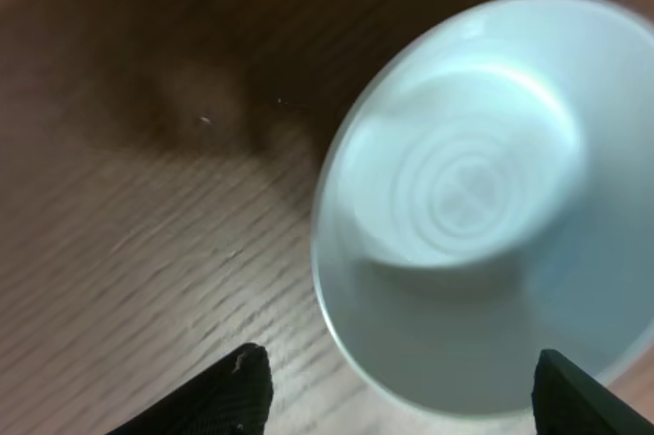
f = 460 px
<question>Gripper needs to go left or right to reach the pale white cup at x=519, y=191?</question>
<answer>right</answer>
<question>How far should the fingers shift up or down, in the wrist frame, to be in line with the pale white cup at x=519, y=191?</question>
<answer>0.012 meters up</answer>
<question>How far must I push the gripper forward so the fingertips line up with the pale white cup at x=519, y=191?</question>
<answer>0.082 meters</answer>
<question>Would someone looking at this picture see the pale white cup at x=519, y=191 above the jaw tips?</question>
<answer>yes</answer>
